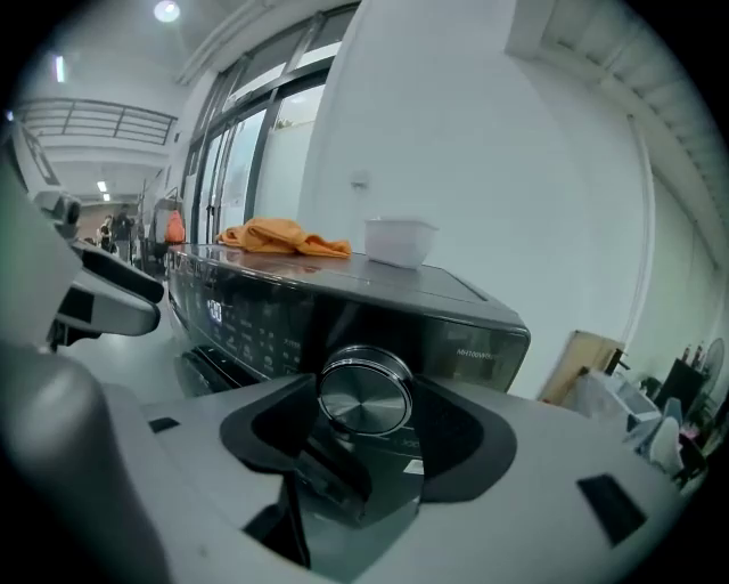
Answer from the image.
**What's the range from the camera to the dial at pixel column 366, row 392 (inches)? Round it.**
4 in.

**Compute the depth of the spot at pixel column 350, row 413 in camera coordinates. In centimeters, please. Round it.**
11 cm or so.

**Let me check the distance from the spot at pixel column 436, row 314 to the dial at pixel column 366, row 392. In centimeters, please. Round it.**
About 7 cm, straight-line.

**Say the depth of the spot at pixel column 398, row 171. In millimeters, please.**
The spot at pixel column 398, row 171 sits about 738 mm away.

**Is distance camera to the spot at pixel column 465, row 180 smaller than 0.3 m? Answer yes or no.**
no

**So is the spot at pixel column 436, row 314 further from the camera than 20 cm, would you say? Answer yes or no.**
no

